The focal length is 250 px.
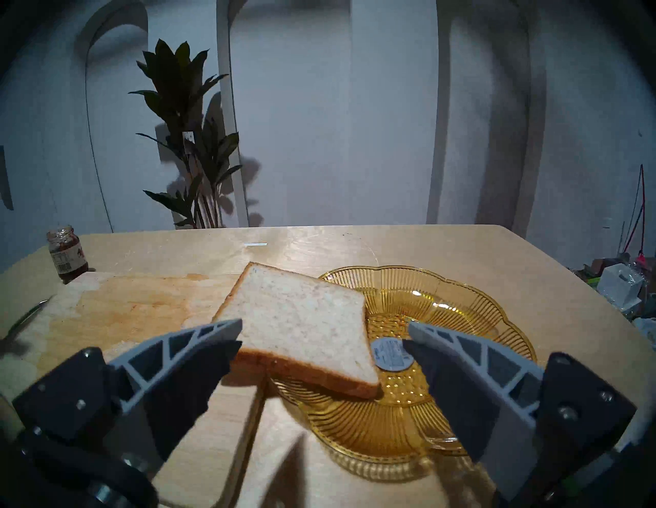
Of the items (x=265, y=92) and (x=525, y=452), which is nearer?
(x=525, y=452)

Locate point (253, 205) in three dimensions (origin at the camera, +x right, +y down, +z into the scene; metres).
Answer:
(-0.539, -0.367, 1.875)

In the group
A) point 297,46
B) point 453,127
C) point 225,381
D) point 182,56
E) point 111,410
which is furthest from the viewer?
point 453,127

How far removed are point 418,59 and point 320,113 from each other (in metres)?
0.684

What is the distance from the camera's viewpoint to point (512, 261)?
36.8 cm

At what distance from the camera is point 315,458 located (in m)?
0.143

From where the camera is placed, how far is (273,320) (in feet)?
0.651

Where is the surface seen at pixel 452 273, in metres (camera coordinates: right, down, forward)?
(0.183, 0.028, 0.348)

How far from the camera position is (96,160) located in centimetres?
172.9

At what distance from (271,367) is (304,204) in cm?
174.2

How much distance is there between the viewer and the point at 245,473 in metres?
0.133

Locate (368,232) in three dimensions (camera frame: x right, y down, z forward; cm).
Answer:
(9.0, -4.4, 50.6)

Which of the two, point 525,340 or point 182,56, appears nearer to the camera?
point 525,340

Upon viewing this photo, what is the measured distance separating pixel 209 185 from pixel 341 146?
924mm

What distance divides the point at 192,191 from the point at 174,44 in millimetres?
960

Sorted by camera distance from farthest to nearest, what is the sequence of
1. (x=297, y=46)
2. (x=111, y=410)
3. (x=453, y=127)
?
1. (x=453, y=127)
2. (x=297, y=46)
3. (x=111, y=410)

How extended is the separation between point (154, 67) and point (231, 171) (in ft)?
2.303

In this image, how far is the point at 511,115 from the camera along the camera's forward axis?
1.519m

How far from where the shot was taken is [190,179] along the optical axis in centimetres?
147.8

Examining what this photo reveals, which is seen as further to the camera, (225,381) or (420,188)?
(420,188)

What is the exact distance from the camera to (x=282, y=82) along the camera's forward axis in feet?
5.004

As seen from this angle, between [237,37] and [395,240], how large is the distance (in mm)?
1827

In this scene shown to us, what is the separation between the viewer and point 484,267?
358 millimetres
